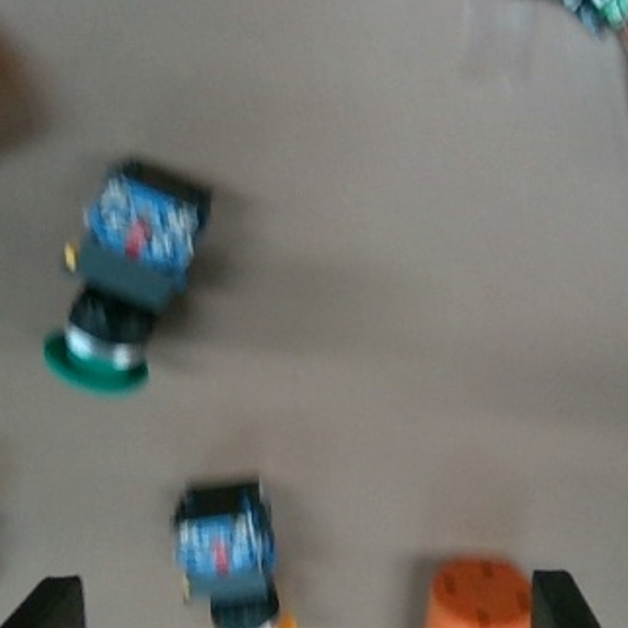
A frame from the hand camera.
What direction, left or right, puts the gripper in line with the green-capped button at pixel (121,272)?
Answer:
left
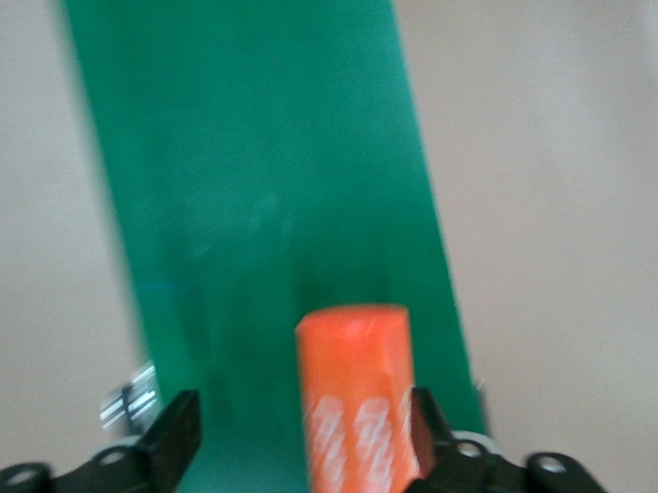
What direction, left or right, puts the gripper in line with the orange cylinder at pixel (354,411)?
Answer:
right
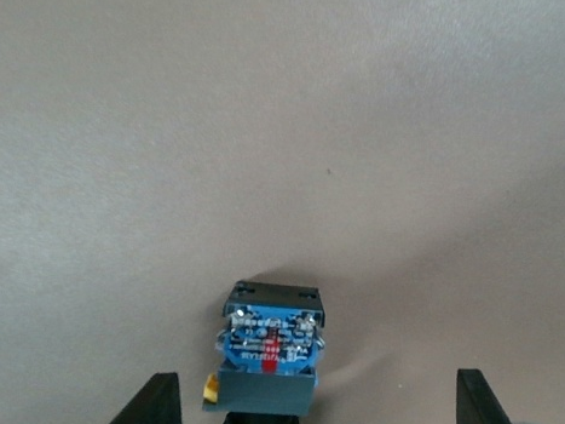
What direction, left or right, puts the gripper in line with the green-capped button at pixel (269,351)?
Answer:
left
